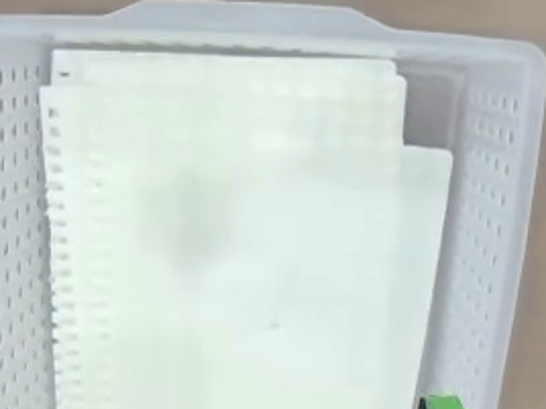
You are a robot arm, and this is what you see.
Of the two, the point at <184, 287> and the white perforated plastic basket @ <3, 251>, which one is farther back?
the point at <184, 287>

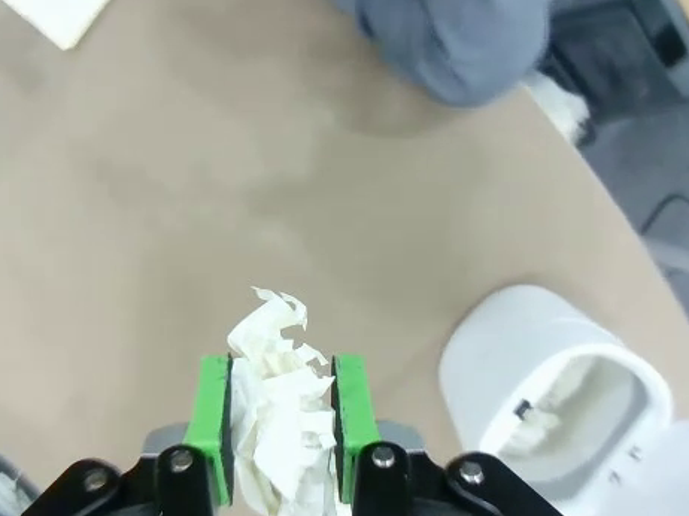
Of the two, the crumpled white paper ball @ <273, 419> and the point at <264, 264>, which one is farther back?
the point at <264, 264>

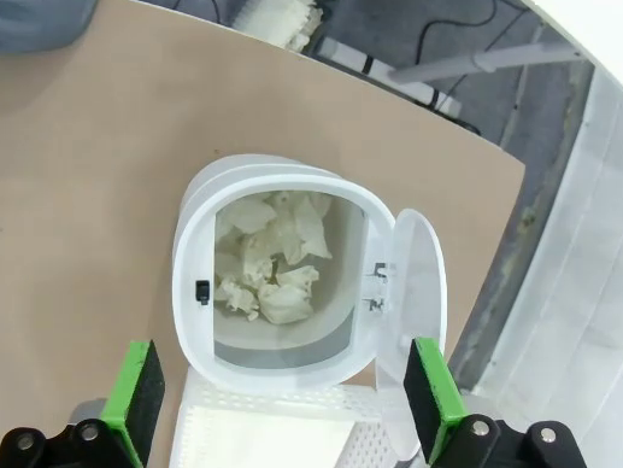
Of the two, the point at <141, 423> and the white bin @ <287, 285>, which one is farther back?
the white bin @ <287, 285>

